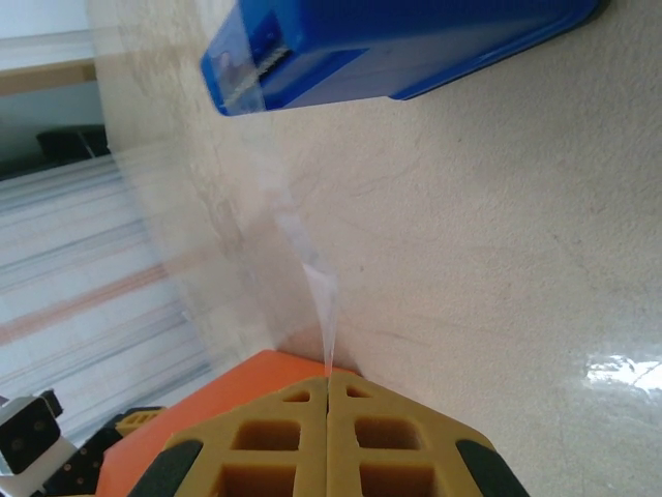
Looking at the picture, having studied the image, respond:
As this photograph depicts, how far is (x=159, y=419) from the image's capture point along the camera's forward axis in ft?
0.940

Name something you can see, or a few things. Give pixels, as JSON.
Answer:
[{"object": "thin clear tape strip", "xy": [309, 279]}]

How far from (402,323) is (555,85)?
11.8 cm

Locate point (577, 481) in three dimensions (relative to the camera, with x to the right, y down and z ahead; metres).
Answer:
(0.083, 0.078, 0.134)

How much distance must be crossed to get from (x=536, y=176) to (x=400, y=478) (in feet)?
0.271

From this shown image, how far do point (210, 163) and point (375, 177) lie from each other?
20.3 cm

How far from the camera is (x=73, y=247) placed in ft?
2.652

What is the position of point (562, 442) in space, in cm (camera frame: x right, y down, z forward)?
(7.7, 6.5, 13.3)

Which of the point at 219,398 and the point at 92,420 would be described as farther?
the point at 92,420

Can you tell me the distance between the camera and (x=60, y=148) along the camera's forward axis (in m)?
3.400

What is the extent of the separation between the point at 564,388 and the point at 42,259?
0.906 meters

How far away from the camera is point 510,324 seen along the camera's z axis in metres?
0.133

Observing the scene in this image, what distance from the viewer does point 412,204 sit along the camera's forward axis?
5.90 inches

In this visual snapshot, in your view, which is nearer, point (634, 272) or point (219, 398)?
point (634, 272)

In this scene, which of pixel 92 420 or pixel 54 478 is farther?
pixel 92 420

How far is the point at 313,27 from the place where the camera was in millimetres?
55

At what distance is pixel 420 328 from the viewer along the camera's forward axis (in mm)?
175

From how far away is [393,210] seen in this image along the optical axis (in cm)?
16.0
